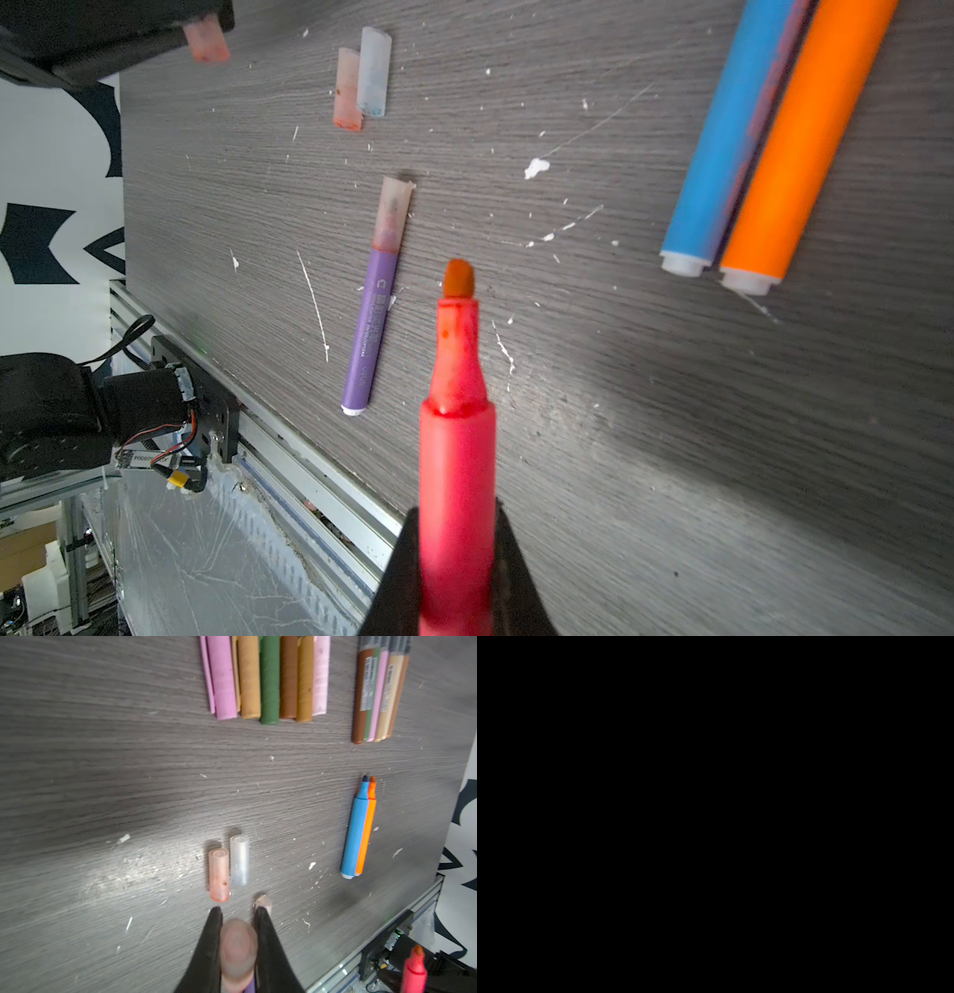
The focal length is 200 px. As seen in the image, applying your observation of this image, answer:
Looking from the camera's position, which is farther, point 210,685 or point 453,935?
point 453,935

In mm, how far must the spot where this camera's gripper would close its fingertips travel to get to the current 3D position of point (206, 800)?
78

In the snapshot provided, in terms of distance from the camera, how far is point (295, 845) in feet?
0.682

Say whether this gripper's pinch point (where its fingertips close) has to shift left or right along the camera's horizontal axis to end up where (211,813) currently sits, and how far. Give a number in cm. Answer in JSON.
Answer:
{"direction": "left", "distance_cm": 1.9}

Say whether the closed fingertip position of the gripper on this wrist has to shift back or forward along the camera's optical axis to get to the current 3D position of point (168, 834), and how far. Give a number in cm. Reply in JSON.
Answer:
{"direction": "forward", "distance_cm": 4.0}

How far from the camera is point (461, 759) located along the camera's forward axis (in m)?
0.435

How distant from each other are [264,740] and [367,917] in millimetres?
361

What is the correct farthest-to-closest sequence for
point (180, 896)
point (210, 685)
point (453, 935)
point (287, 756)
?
point (453, 935) > point (287, 756) > point (180, 896) > point (210, 685)

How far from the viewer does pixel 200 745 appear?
0.132 metres

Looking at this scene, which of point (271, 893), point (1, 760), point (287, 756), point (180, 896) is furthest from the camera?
point (271, 893)

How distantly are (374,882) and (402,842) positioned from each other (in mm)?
93

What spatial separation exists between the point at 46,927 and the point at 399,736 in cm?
39.4

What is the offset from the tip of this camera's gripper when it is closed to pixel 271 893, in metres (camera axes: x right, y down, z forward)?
(0.035, 0.028, 0.111)

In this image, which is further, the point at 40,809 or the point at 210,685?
the point at 210,685

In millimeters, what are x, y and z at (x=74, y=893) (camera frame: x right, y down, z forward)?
(-94, 42, 116)

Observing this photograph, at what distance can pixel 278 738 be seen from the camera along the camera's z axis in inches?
6.44

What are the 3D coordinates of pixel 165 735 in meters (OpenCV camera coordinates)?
(-0.044, -0.045, 0.119)

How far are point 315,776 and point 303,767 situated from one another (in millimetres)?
20

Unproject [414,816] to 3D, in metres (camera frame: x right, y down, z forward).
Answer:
(0.318, 0.003, 0.363)

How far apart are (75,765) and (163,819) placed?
0.173 ft

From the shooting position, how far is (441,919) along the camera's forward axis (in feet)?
1.986

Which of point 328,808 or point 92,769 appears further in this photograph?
point 328,808

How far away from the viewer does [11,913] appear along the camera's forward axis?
104 mm

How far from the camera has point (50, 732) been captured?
9.3 cm

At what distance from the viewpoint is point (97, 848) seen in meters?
0.116

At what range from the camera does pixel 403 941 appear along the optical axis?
39.8 cm

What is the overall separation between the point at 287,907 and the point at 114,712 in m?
0.227
